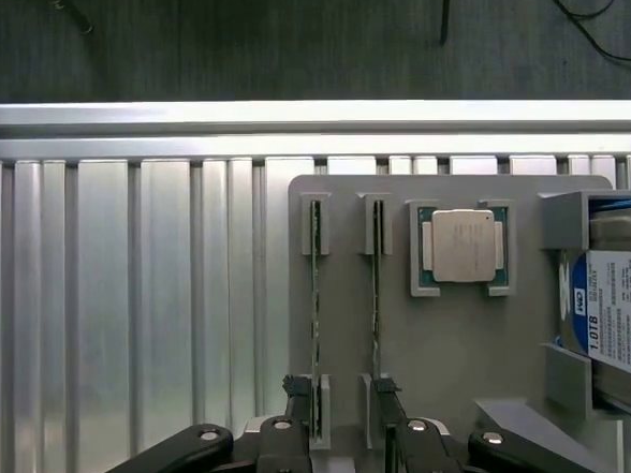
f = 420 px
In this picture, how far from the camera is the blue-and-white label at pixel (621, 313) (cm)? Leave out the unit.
20.7

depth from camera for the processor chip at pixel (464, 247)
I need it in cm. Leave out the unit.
25.0

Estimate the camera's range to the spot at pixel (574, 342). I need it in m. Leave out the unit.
0.244

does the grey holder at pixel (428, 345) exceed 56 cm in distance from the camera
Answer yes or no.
no

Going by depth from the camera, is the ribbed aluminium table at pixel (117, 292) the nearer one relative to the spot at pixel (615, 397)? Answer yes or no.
no

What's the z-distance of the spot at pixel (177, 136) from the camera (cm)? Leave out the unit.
27.7

